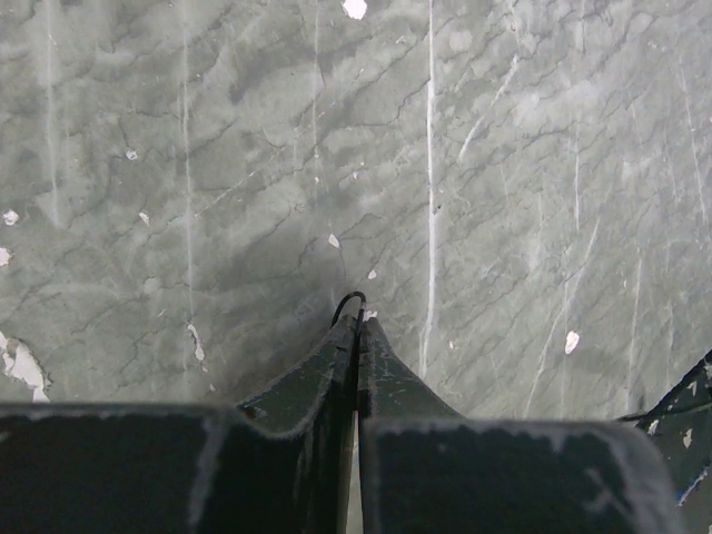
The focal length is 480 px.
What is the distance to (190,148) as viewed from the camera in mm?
124

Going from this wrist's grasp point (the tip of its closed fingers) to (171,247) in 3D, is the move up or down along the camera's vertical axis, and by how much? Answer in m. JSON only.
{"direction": "up", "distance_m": 0.023}

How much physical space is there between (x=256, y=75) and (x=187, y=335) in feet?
0.24

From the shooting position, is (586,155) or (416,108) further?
(586,155)

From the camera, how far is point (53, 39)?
108 millimetres

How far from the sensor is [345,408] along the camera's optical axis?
97 mm

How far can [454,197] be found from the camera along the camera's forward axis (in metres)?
0.17

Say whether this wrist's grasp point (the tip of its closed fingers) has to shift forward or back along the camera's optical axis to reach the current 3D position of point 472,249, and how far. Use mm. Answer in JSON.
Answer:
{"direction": "forward", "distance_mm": 24}

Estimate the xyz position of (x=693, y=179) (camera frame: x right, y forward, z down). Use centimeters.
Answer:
(17.4, 23.8, -4.5)

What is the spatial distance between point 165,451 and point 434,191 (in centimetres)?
14.0

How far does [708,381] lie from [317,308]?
10.15 inches

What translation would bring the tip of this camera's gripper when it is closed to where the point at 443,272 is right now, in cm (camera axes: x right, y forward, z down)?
(3.0, 1.9, -1.7)

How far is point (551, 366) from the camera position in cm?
20.3

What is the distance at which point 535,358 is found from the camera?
19.7cm

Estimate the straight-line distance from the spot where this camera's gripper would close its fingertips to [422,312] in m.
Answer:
0.03

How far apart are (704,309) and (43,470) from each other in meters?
0.32

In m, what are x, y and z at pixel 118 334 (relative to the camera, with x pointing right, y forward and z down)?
(-0.059, 0.122, 0.017)

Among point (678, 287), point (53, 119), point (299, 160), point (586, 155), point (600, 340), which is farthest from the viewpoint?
point (678, 287)

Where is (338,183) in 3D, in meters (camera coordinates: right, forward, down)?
(-0.005, 0.145, -0.025)

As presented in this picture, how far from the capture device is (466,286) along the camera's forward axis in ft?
0.57

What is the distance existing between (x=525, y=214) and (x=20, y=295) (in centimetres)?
16.2

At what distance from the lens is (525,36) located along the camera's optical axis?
0.17m

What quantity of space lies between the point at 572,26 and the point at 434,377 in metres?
0.15

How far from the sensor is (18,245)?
0.11 meters

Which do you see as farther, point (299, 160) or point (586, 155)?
point (586, 155)

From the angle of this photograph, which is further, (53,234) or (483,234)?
(483,234)

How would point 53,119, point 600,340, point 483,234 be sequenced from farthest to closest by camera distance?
point 600,340 → point 483,234 → point 53,119
